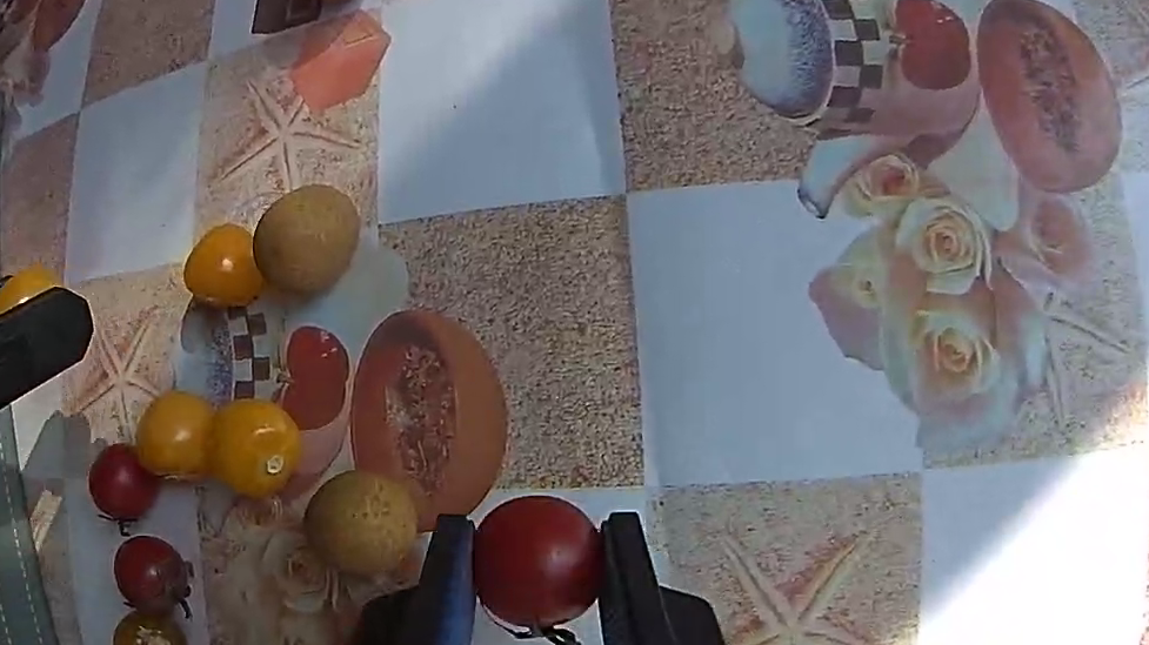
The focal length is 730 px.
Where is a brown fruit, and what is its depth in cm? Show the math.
Position in the image: (312, 230)
Endpoints: (287, 292), (323, 185)
Size in pixels = √((323 - 287)² + (292 - 185)²) = 113 px
Physical size ≈ 2.7 cm
Depth = focal length · physical size / size in pixels = 730 · 2.7 / 113 = 17.4 cm
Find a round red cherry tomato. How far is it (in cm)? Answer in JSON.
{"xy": [122, 485], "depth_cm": 17.8}
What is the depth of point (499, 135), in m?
0.171
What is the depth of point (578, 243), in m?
0.164
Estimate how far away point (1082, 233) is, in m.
0.131
